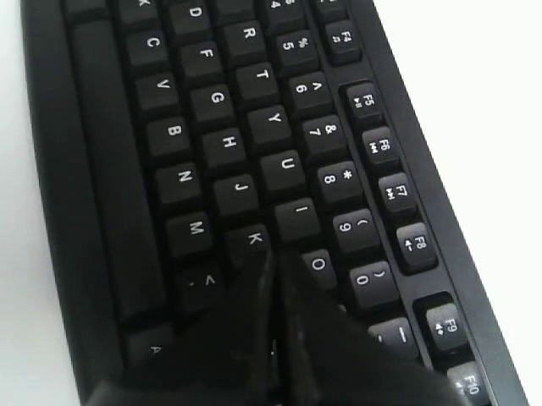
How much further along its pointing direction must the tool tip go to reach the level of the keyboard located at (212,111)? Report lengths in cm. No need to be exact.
6 cm
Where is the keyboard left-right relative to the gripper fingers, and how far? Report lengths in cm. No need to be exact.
2 cm to the left
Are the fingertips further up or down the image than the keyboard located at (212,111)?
down
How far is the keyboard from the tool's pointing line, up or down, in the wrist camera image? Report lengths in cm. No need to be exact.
4 cm up
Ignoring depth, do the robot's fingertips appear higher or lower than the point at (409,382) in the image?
higher
